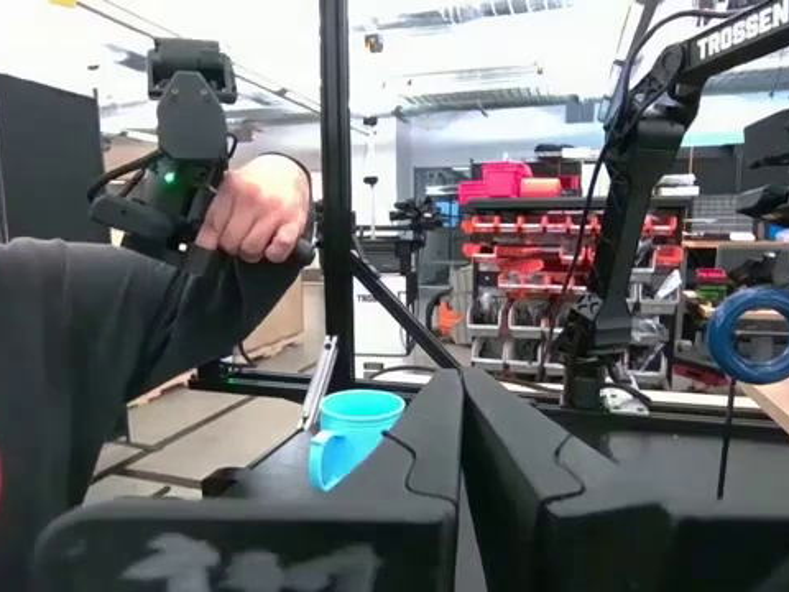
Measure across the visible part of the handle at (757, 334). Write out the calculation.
Actual span ≈ 6.0 cm
Opposite edges: (755, 288), (761, 384)
Apparent span = sqrt((761 - 755)^2 + (384 - 288)^2) = 96 px
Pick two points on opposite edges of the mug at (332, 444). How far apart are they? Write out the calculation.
Actual span ≈ 11.3 cm
Opposite edges: (309, 475), (376, 389)
Apparent span = sqrt((376 - 309)^2 + (475 - 389)^2) = 109 px
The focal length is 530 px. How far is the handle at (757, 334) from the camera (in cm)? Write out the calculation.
Distance = focal length * actual span / apparent span = 530 * 6.0 / 96 = 33.1 cm
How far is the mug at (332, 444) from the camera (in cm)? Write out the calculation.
Distance = focal length * actual span / apparent span = 530 * 11.3 / 109 = 54.9 cm
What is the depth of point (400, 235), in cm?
374.4
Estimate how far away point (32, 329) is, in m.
0.44
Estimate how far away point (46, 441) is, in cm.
44.2
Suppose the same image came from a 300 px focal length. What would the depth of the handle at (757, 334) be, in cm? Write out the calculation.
Distance = focal length * actual span / apparent span = 300 * 6.0 / 96 = 18.8 cm
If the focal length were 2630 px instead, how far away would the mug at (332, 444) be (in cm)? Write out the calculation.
Distance = focal length * actual span / apparent span = 2630 * 11.3 / 109 = 272.7 cm
